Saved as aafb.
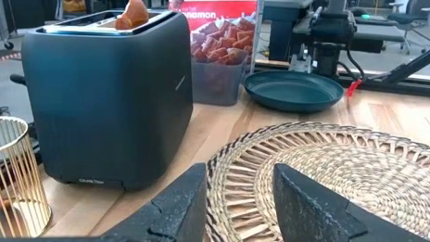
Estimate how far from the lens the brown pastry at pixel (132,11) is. 324 mm
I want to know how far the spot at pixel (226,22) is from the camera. 663 mm
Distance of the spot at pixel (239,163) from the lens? 403 mm
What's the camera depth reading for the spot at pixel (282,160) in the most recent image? 414 mm
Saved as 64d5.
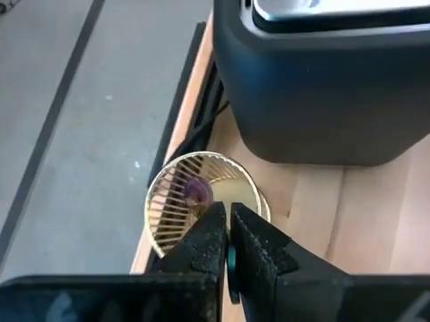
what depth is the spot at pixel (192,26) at 1315 mm
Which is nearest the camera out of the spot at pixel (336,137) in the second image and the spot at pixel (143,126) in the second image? The spot at pixel (336,137) in the second image
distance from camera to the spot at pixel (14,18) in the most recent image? 1612 mm
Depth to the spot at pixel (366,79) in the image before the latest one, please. 702 mm
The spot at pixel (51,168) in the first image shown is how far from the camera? 329 mm
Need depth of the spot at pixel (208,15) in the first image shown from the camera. 664 mm
